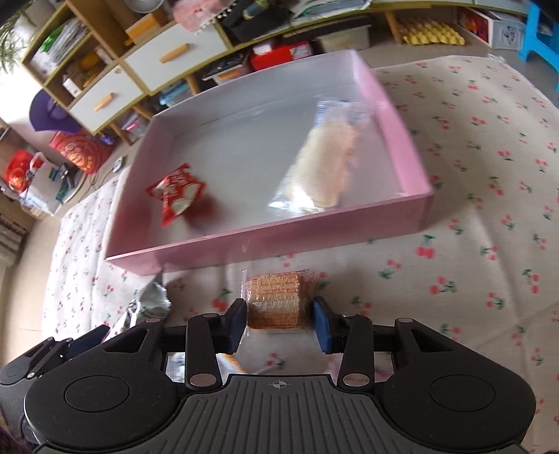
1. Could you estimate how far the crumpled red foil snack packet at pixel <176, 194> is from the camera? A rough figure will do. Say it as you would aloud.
Twenty-one centimetres
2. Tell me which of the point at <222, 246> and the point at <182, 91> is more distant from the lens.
The point at <182, 91>
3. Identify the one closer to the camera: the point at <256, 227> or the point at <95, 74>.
The point at <256, 227>
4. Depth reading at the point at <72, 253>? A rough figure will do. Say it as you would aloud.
Thirty-one centimetres
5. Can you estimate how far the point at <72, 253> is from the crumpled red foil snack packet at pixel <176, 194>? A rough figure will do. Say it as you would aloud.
Twenty-six centimetres
